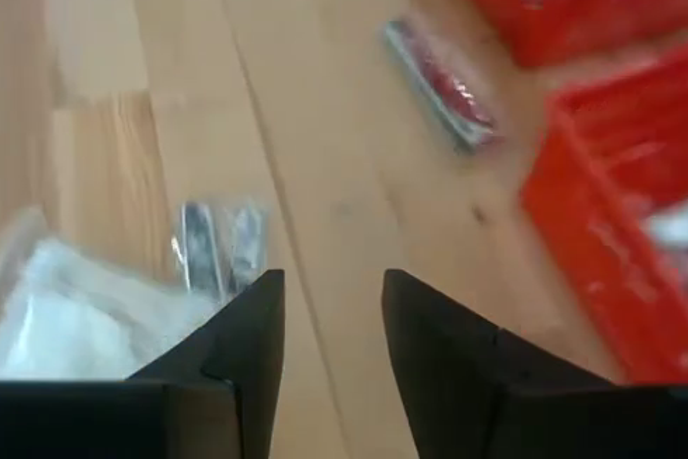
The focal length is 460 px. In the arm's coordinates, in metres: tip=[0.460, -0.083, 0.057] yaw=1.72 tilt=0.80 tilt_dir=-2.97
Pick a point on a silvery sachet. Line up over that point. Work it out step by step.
Silvery sachet: pixel (221, 243)
Going straight down, the gripper lands at: (332, 337)
Gap right in the image ≈ -0.043 m
Gap up in the image ≈ 0.036 m
Image right, in the arm's axes = (cos(yaw), sin(yaw)) = (cos(1.72), sin(1.72)) = (-0.149, 0.989)
Image up, in the arm's axes = (-sin(yaw), cos(yaw)) = (-0.989, -0.149)
Move = gap right * image right + gap up * image up = -0.043 * (-0.149, 0.989) + 0.036 * (-0.989, -0.149) = (-0.029, -0.048) m
Goal = tip + move = (0.460, -0.083) + (-0.029, -0.048) = (0.431, -0.131) m
Distance to move = sqrt((-0.029)^2 + (-0.048)^2) = 0.056 m
Lined up before moving (within 0.02 m)? 0.056 >= 0.02, so no
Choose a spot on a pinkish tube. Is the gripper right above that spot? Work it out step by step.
Pinkish tube: pixel (440, 83)
Going straight down, the gripper lands at: (332, 337)
Gap right in the image ≈ 0.052 m
Gap up in the image ≈ 0.110 m
Image right, in the arm's axes = (cos(yaw), sin(yaw)) = (cos(1.72), sin(1.72)) = (-0.149, 0.989)
Image up, in the arm's axes = (-sin(yaw), cos(yaw)) = (-0.989, -0.149)
Move = gap right * image right + gap up * image up = 0.052 * (-0.149, 0.989) + 0.110 * (-0.989, -0.149) = (-0.117, 0.035) m
Goal = tip + move = (0.460, -0.083) + (-0.117, 0.035) = (0.343, -0.048) m
Distance to move = sqrt((-0.117)^2 + 0.035^2) = 0.122 m
Lined up (within 0.02 m)? 0.122 >= 0.02, so no
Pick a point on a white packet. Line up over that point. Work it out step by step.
White packet: pixel (58, 322)
Going straight down, the gripper lands at: (332, 337)
Gap right in the image ≈ -0.098 m
Gap up in the image ≈ 0.004 m
Image right, in the arm's axes = (cos(yaw), sin(yaw)) = (cos(1.72), sin(1.72)) = (-0.149, 0.989)
Image up, in the arm's axes = (-sin(yaw), cos(yaw)) = (-0.989, -0.149)
Move = gap right * image right + gap up * image up = -0.098 * (-0.149, 0.989) + 0.004 * (-0.989, -0.149) = (0.011, -0.098) m
Goal = tip + move = (0.460, -0.083) + (0.011, -0.098) = (0.471, -0.181) m
Distance to move = sqrt(0.011^2 + (-0.098)^2) = 0.099 m
Lined up before moving (within 0.02 m)? 0.099 >= 0.02, so no
